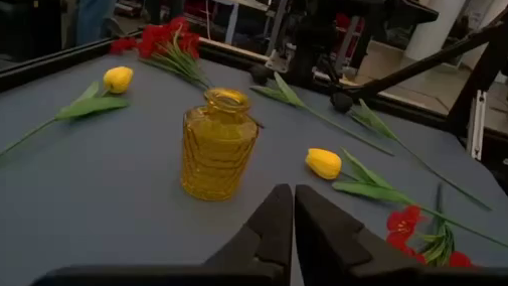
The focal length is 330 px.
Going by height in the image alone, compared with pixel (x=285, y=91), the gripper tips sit lower.
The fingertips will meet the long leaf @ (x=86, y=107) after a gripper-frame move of 23 cm to the left, 4 cm down and 30 cm forward.
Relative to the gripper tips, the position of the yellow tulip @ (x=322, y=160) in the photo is higher.
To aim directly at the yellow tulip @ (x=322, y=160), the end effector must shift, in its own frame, down.
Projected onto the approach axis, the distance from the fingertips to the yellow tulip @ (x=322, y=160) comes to 28 cm.
